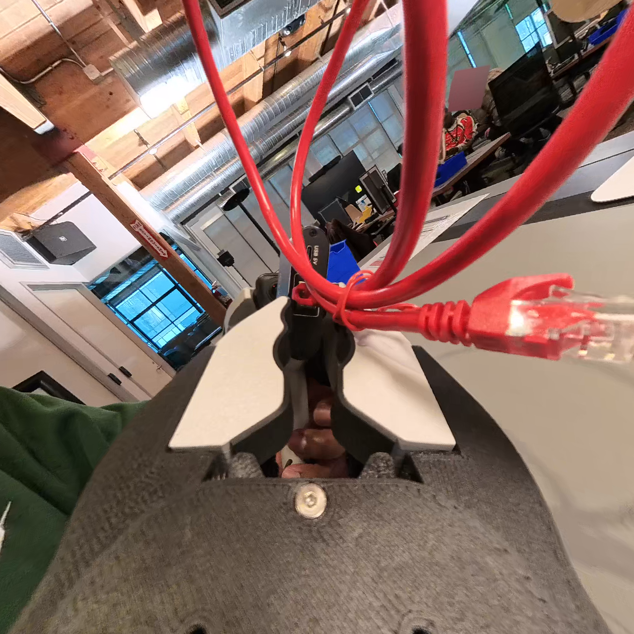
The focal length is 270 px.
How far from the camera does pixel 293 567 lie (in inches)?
1.66

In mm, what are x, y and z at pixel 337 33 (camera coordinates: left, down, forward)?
(-353, -4851, 4547)

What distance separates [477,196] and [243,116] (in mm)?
4972

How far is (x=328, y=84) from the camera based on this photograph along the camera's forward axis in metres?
0.140

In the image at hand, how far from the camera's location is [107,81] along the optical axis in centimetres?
240.8

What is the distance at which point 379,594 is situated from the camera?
0.129 ft

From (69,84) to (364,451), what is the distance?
378.6 cm

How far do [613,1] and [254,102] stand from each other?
215.60 inches

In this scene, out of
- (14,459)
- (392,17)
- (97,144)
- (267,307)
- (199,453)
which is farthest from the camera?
(392,17)

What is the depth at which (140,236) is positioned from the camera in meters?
2.678

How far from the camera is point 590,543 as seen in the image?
103 mm

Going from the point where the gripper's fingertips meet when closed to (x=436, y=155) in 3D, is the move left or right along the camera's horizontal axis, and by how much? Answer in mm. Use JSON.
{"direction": "right", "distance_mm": 25}

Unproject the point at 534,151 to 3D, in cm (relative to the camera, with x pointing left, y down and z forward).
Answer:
(-250.8, -190.4, 306.4)

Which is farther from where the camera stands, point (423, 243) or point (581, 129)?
point (423, 243)

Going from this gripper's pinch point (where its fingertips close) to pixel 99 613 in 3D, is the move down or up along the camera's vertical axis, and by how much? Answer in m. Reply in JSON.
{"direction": "down", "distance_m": 0.051}

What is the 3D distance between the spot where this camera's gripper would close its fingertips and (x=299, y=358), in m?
0.054

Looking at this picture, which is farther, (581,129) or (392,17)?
(392,17)

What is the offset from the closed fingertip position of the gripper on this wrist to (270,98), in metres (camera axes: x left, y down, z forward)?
(0.740, -3.485, 4.104)

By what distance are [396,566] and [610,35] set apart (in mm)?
4503

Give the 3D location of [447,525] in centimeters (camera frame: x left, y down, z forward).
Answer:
(-2.3, 3.6, 4.7)

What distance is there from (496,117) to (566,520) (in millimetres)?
4145

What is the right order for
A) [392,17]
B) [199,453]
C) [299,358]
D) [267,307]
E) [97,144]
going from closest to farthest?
1. [199,453]
2. [267,307]
3. [299,358]
4. [97,144]
5. [392,17]

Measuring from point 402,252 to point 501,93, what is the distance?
392.4 cm

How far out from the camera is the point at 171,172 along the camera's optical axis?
414.5 cm

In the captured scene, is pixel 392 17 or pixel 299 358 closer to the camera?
pixel 299 358

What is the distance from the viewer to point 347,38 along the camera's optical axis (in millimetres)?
126

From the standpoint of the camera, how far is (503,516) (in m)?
0.051
